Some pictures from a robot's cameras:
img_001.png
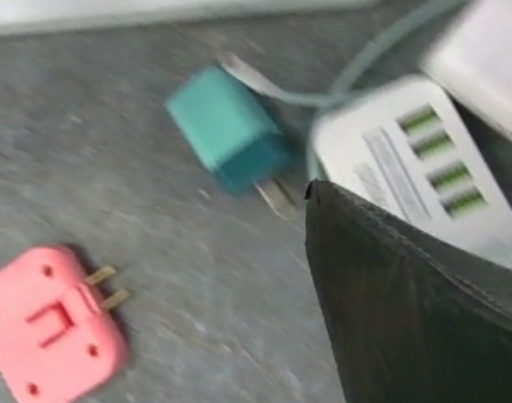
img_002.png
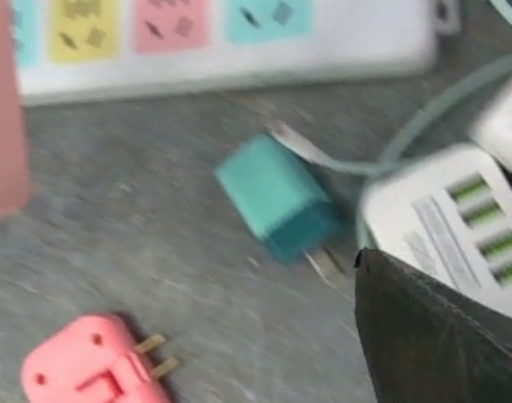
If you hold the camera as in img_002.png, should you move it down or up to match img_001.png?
down

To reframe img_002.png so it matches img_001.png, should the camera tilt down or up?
down

